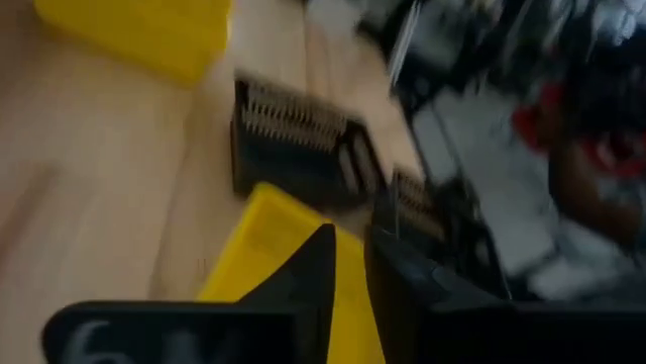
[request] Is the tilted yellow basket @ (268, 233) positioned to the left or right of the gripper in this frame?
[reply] left
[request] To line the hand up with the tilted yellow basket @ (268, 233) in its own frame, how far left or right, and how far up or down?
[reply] left 5.5 cm / down 6.7 cm
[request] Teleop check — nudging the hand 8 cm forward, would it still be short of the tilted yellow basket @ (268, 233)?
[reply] yes
